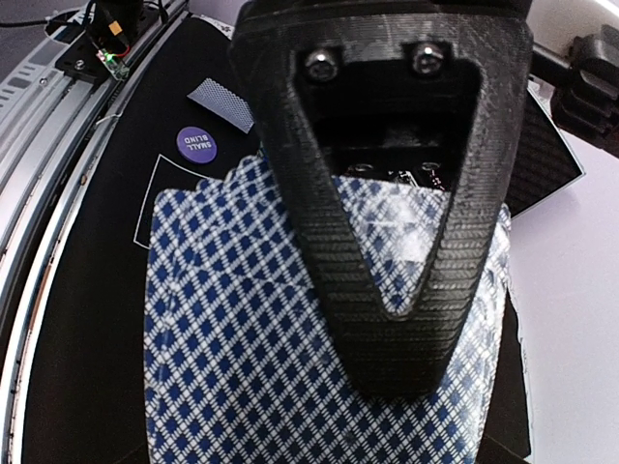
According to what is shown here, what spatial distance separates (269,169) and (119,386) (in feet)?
0.720

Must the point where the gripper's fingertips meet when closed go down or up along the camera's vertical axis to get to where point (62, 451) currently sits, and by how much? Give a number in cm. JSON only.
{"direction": "down", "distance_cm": 9.5}

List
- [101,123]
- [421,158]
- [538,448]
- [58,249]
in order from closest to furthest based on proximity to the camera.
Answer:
[421,158], [58,249], [101,123], [538,448]

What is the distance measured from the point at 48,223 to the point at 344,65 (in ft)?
0.976

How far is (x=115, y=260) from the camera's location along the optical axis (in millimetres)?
227

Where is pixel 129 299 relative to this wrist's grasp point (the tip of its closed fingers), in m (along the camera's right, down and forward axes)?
(-0.142, 0.001, 0.131)

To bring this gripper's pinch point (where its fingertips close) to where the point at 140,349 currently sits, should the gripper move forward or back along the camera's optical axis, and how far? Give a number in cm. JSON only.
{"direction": "forward", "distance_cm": 12.2}

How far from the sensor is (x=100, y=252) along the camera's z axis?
0.714 ft

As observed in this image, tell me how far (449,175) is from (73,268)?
0.803 feet

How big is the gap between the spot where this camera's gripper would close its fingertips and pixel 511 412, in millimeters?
518

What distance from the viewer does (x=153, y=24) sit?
15.01 inches

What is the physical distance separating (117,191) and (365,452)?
0.269 meters

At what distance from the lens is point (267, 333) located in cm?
6.1

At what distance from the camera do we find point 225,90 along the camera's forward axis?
1.267ft

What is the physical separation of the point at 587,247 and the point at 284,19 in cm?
65.2

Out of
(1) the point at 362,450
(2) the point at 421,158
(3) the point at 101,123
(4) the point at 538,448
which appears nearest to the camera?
(1) the point at 362,450

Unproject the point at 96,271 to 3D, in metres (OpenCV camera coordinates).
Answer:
(-0.162, 0.031, 0.211)

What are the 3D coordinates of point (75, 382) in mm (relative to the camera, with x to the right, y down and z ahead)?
(-161, 104, 169)

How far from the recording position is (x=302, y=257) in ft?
0.207

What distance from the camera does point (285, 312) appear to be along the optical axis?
0.062m

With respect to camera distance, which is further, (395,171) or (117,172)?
(117,172)

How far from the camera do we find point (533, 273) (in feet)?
1.799

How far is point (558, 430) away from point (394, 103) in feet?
2.135

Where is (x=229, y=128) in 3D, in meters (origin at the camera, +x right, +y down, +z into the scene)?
(-0.095, -0.118, 0.363)

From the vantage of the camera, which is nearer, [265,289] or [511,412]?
[265,289]

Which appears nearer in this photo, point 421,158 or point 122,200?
point 421,158

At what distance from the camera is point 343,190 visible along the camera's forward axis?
66mm
